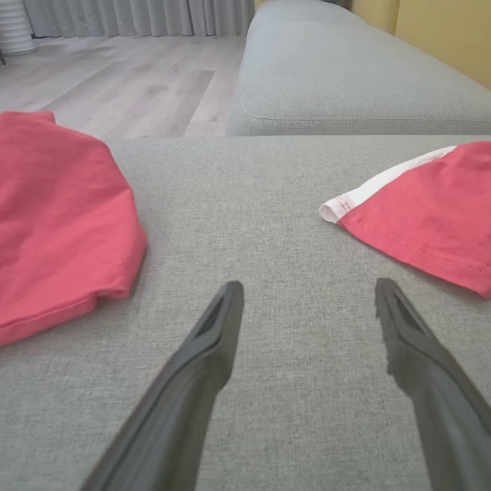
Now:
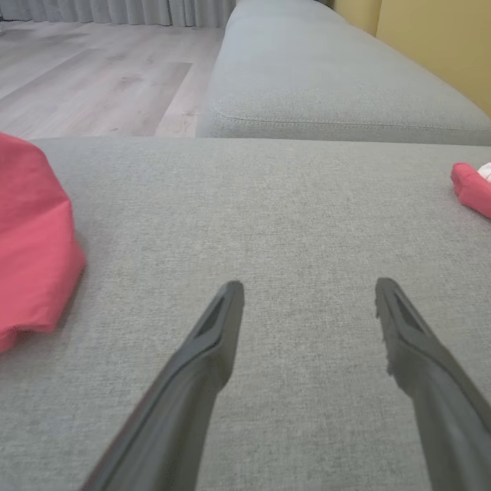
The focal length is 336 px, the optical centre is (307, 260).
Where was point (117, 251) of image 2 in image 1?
[173, 233]
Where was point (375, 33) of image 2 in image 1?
[394, 32]
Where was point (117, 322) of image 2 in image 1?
[180, 291]
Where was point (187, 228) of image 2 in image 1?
[233, 213]
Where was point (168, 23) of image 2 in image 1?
[190, 33]
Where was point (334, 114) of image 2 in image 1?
[357, 111]
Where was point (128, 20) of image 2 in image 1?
[152, 32]
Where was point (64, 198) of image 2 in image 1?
[127, 187]
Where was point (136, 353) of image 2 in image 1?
[198, 316]
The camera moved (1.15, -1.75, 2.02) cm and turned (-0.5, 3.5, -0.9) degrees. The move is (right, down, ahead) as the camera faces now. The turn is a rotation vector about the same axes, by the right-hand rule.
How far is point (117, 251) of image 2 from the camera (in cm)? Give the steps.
Match in image 1: (173, 233)
Lens distortion: small
Without the rotation = (173, 233) rotated by (0.5, -3.5, 0.9) degrees = (149, 227)
Shift in x = 149 − 117 = 32 px
Pixels from centre = 149 − 307 = -158 px
Depth = (focal length × move right − pixels from centre × move ahead) ÷ shift = (336 × 1.15 − (-158) × 2.02) ÷ 32 = (386.4 − (-319.16)) ÷ 32 = 705.56 ÷ 32 = 22.0 cm
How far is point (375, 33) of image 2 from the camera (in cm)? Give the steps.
Match in image 1: (394, 32)
Lens distortion: small
Without the rotation = (394, 32) rotated by (0.5, -3.5, 0.9) degrees = (376, 32)
Shift in x = 376 − 375 = 1 px, too small to triangulate
Depth ≈ 139.0 cm
